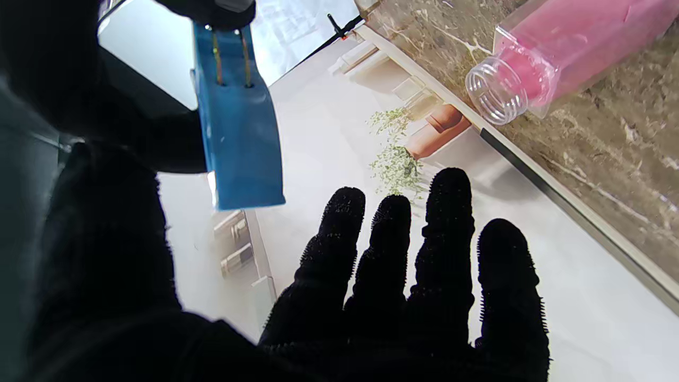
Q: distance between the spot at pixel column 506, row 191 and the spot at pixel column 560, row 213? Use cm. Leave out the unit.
9.9

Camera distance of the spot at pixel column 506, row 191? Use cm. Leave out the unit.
59.1

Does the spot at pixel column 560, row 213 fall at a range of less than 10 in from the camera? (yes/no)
No.

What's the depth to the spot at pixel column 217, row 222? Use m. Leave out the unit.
0.946

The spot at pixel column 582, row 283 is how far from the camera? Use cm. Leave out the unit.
47.7

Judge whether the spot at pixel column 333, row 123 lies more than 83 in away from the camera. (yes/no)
No.

